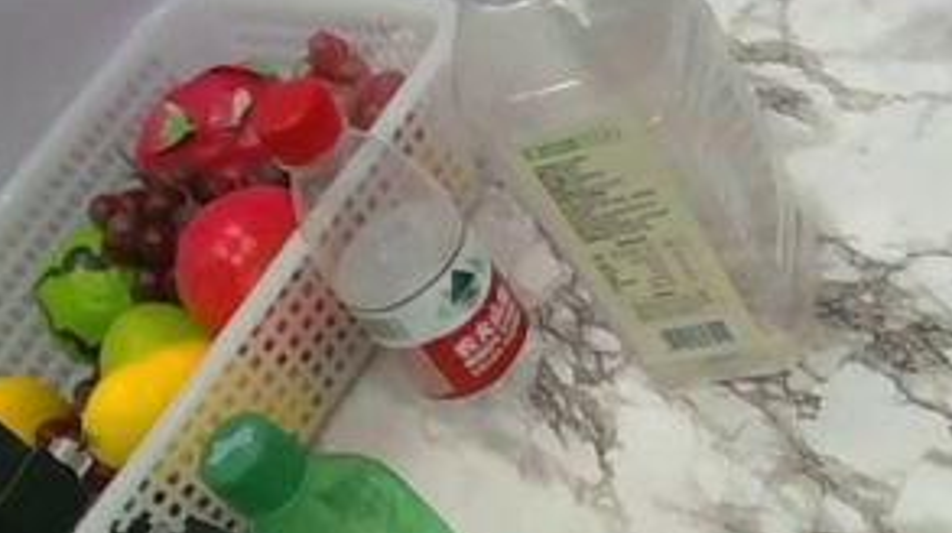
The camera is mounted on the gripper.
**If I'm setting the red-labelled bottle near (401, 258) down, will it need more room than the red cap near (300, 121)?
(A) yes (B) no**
A

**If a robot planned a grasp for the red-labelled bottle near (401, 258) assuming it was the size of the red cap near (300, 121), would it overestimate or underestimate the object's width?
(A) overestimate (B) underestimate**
B

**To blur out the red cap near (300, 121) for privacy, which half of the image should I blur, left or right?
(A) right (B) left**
B

